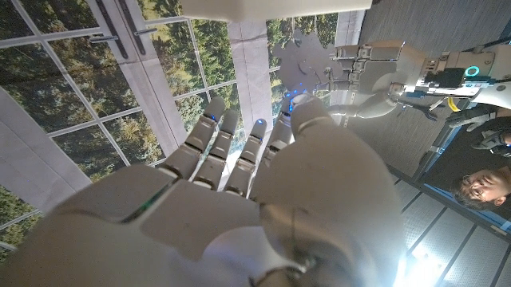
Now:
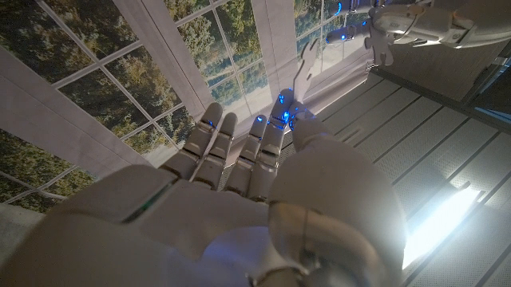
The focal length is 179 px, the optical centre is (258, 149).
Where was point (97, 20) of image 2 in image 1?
[108, 90]
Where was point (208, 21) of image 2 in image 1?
[201, 99]
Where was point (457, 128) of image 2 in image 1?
[413, 201]
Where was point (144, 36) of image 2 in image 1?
[144, 104]
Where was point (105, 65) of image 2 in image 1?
[103, 122]
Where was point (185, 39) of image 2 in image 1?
[179, 109]
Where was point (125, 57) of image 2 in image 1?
[124, 117]
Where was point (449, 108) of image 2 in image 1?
[405, 181]
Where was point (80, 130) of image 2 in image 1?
[57, 175]
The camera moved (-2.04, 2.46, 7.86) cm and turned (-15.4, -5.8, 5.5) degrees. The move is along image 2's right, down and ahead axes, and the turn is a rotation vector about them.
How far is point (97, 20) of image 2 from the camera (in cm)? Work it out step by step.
In image 1: (108, 90)
Lens distortion: small, but non-square pixels can throw off triangulation
Depth ~ 40.8 cm
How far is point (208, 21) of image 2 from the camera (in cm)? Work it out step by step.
In image 1: (201, 99)
Lens distortion: small, but non-square pixels can throw off triangulation
Depth ~ 51.6 cm
